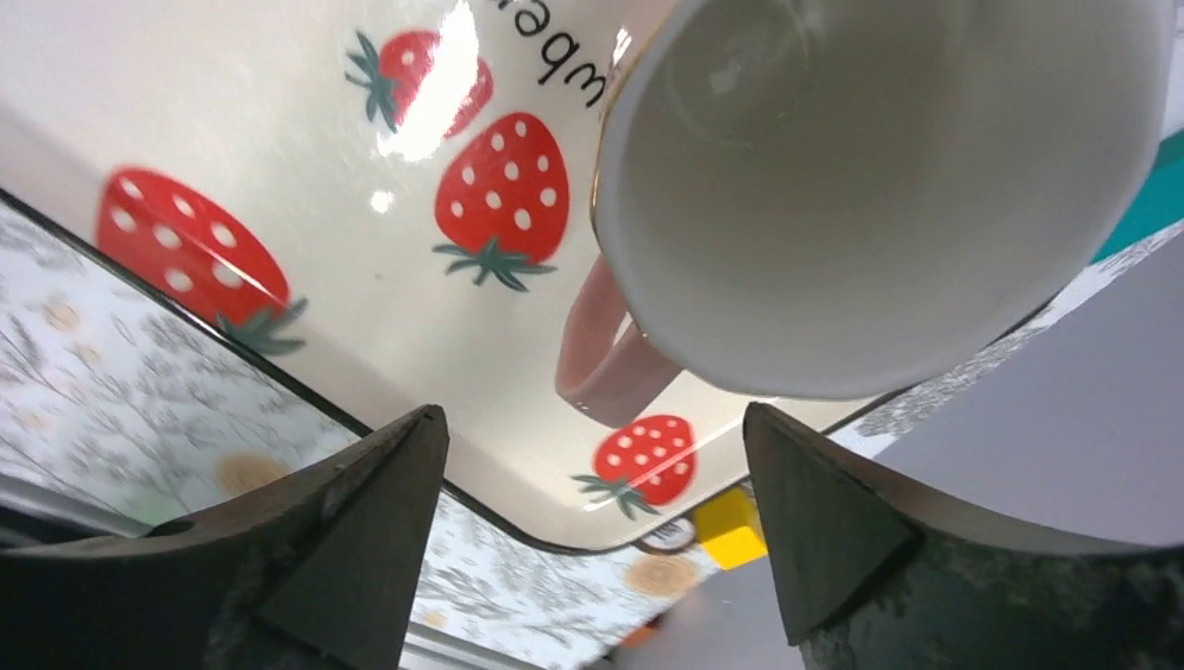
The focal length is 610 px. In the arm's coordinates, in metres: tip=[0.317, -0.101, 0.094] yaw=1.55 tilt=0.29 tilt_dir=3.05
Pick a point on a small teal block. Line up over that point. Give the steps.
Small teal block: at (1156, 208)
Going straight down, the gripper lands at: (591, 259)
Gap right in the image ≈ 0.195 m
Gap up in the image ≈ 0.020 m
Image right, in the arm's axes = (cos(yaw), sin(yaw)) = (cos(1.55), sin(1.55)) = (0.021, 1.000)
Image up, in the arm's axes = (-sin(yaw), cos(yaw)) = (-1.000, 0.021)
Move = gap right × image right + gap up × image up = 0.195 × (0.021, 1.000) + 0.020 × (-1.000, 0.021) = (-0.016, 0.195) m
Target = tip + move = (0.317, -0.101) + (-0.016, 0.195) = (0.301, 0.094) m
Length of the move = √((-0.016)² + 0.195²) = 0.196 m
Already lined up (within 0.02 m)? 0.196 ≥ 0.02, so no
